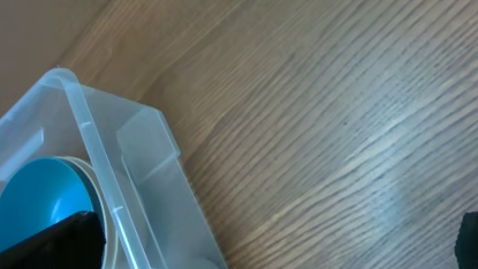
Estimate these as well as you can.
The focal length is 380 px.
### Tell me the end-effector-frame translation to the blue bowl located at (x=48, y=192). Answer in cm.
left 26.5, down 21.0, forward 27.4

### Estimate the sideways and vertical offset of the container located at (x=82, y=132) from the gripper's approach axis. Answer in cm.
left 16.5, down 8.8

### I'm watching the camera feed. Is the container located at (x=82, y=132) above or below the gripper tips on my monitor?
above

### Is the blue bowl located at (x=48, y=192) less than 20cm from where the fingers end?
no

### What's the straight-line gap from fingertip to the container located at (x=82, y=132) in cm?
27.7

